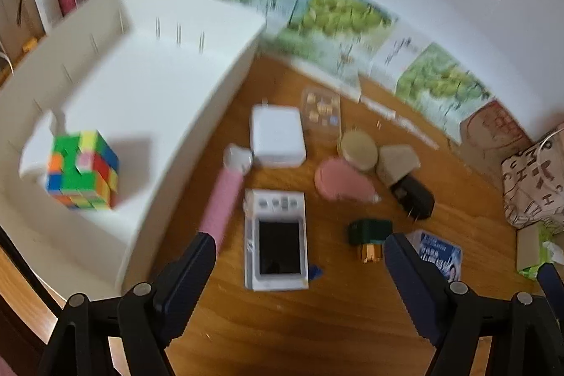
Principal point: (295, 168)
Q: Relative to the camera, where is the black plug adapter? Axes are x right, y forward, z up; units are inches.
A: (5.5, 11.3, -1.3)
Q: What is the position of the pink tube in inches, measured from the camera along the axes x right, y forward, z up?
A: (-2.5, 8.6, -1.0)
